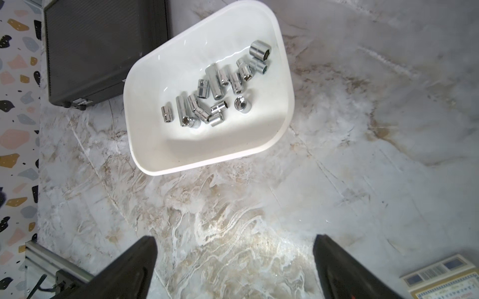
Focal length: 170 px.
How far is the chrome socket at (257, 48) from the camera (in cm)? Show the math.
Physical size ≈ 2.8 cm
Opposite edges: (250, 45), (269, 54)
Apparent size = √((269 - 250)² + (54 - 45)²) = 21 px
Distance = focal length · physical size / apparent size = 170 · 2.8 / 21 = 22.7 cm
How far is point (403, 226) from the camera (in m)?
0.185
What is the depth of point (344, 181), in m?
0.206
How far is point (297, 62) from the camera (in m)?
0.227
